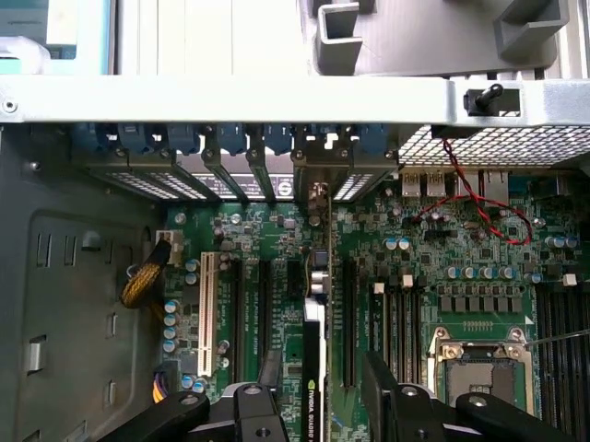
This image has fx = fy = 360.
Compute the depth of the surface at (169, 130) in camera coordinates. [inches] -> 5.9 inches
Let me know how far beyond the surface at (88, 175) the surface at (386, 35) sits along the viewing direction. [inches] -> 4.7 inches
For this image, is the surface at (53, 283) less than 3.6 inches away from the camera? True or false? -> false
Between the surface at (88, 175) and the surface at (454, 249), what's the distance? [inches] -> 9.6 inches
Is the surface at (454, 249) nearer to the point the photo was taken from than the surface at (275, 102)? True or false? -> false
What depth does the camera see the surface at (391, 339) at? [inches] -> 10.3 inches
